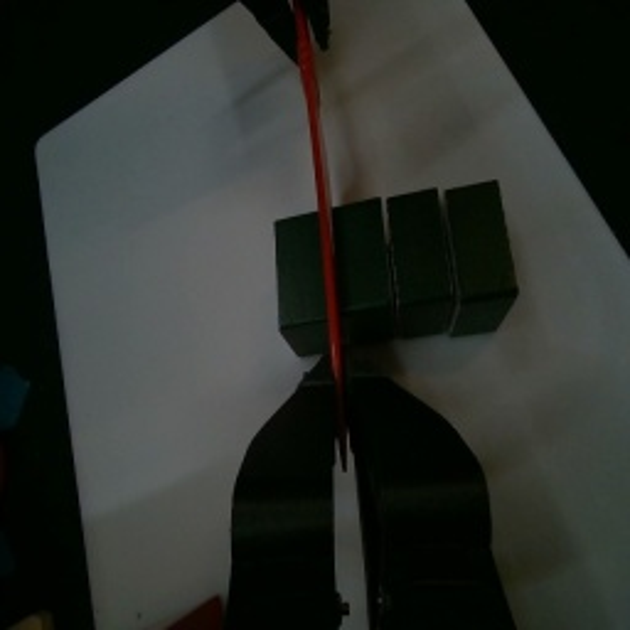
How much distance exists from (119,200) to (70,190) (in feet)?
0.13

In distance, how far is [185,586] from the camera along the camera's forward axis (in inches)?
6.23

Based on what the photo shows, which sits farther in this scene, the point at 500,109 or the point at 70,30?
the point at 70,30

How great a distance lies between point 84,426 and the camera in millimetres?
189

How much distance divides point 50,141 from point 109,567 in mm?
209

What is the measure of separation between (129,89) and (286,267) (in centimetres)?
18.0

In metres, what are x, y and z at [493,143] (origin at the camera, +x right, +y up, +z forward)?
(0.085, 0.062, 0.180)

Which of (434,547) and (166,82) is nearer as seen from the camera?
(434,547)

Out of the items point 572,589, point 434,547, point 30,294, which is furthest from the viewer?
point 30,294

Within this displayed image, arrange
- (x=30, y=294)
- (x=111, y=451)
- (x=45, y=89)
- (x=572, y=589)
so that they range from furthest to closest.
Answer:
(x=45, y=89), (x=30, y=294), (x=111, y=451), (x=572, y=589)

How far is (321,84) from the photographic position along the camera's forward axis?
0.699 feet

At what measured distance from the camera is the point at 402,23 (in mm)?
212

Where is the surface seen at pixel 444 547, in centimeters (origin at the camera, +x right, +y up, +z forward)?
(2.4, -3.3, 7.2)

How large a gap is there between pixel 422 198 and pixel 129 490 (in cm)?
16.2

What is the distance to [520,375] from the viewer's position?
0.15 m

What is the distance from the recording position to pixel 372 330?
0.501 feet

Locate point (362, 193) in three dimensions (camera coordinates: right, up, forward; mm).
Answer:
(23, 46, 189)

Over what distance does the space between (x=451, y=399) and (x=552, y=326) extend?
4.7 cm

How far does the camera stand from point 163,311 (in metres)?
0.20

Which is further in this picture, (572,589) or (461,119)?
(461,119)

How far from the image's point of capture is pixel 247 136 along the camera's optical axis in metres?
0.21

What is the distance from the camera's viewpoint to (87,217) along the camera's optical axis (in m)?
0.23

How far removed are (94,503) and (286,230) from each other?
133 millimetres
